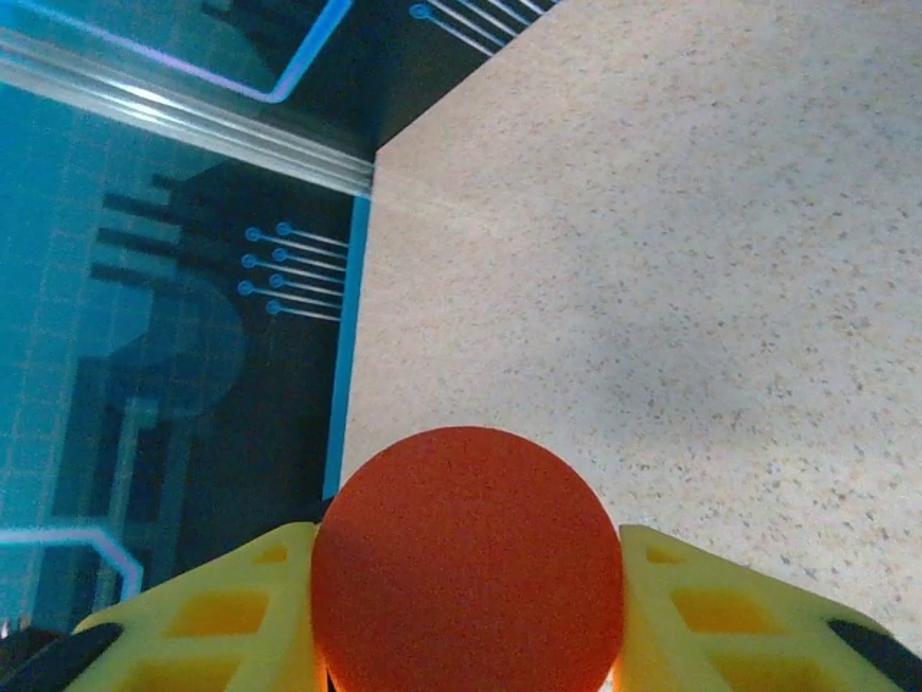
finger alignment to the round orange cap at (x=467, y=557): 1 millimetre left / 8 millimetres up
